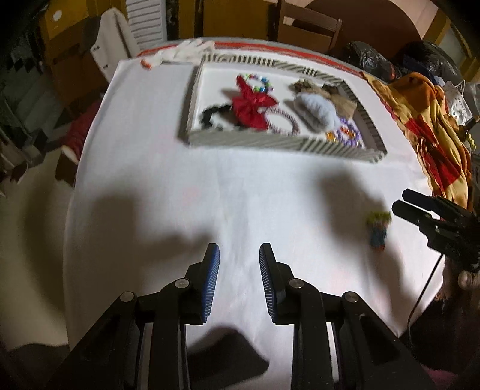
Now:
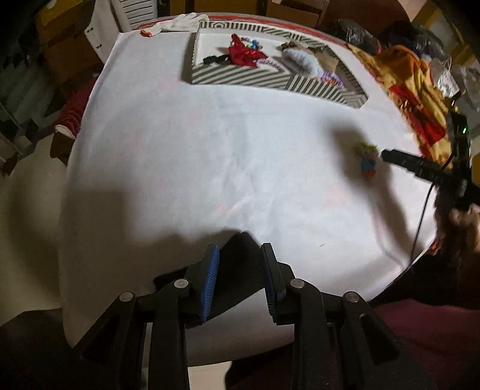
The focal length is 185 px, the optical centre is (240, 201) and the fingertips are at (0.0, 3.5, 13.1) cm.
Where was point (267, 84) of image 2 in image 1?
[275, 146]
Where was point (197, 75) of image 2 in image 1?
[195, 138]
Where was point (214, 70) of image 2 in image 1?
[214, 134]
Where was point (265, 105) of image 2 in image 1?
[270, 179]
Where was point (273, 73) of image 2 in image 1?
[283, 139]
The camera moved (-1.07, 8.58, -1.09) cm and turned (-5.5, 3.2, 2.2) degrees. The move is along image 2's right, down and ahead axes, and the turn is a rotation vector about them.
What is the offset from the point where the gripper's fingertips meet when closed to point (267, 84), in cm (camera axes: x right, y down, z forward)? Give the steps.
In image 1: (275, 146)
Lens distortion: too large to triangulate
Depth ~ 24.4 cm
Right of the camera ~ 4.2 cm
Down from the camera ~ -18.2 cm
Offset = (right, down, depth) - fingertips = (4.2, -18.2, 24.4) - (0.0, 3.5, 13.1) = (4.2, -21.7, 11.3) cm
Would the fingertips close on that exact spot? no
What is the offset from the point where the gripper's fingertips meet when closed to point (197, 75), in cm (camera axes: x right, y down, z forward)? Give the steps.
In image 1: (195, 138)
Lens distortion: too large to triangulate
Depth ~ 21.5 cm
Right of the camera ~ -6.2 cm
Down from the camera ~ -18.1 cm
Offset = (right, down, depth) - fingertips = (-6.2, -18.1, 21.5) - (0.0, 3.5, 13.1) = (-6.2, -21.6, 8.4) cm
Would the fingertips close on that exact spot? no
